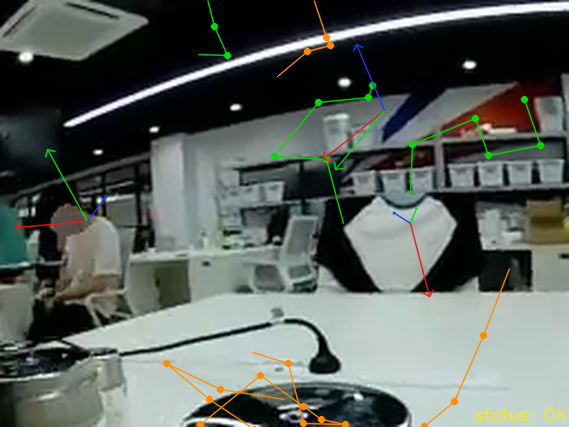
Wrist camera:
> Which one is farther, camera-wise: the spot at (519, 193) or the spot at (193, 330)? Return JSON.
{"value": "spot at (519, 193)"}
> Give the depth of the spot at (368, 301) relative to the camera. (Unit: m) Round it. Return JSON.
{"value_m": 1.0}
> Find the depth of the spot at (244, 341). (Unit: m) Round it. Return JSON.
{"value_m": 0.7}
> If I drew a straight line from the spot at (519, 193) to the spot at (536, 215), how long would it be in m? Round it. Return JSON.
{"value_m": 2.0}
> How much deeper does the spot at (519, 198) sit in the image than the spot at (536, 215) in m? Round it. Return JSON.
{"value_m": 1.8}
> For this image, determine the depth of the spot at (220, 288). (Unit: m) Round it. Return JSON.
{"value_m": 3.6}
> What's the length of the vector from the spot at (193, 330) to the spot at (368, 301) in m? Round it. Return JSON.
{"value_m": 0.4}
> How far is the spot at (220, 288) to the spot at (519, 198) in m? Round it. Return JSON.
{"value_m": 3.1}
